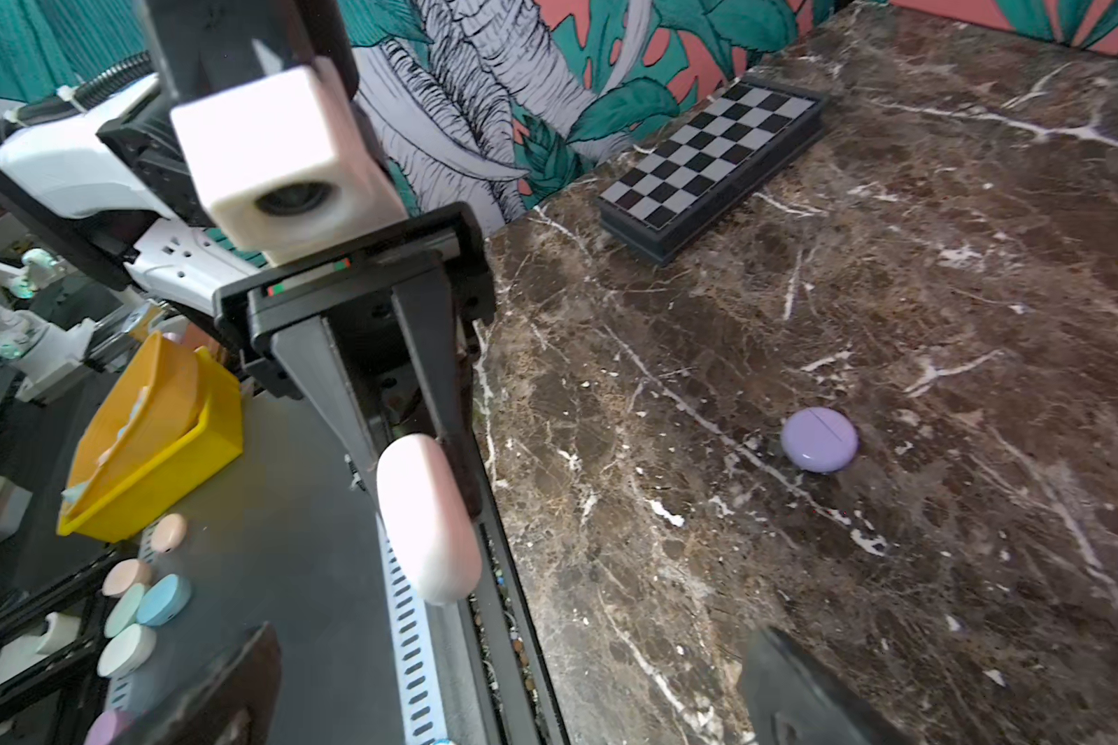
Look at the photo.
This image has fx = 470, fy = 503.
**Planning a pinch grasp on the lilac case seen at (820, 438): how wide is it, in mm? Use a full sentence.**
A grasp on the lilac case seen at (820, 438) requires a jaw opening of about 52 mm.

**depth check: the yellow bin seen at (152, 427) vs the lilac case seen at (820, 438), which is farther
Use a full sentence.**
Of the yellow bin seen at (152, 427) and the lilac case seen at (820, 438), the one sitting further away is the yellow bin.

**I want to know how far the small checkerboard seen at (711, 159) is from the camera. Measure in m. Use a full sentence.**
Looking through the camera, the small checkerboard seen at (711, 159) is about 0.543 m away.

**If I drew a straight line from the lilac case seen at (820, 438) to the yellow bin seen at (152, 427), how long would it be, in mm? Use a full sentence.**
The actual distance between the lilac case seen at (820, 438) and the yellow bin seen at (152, 427) is close to 719 mm.

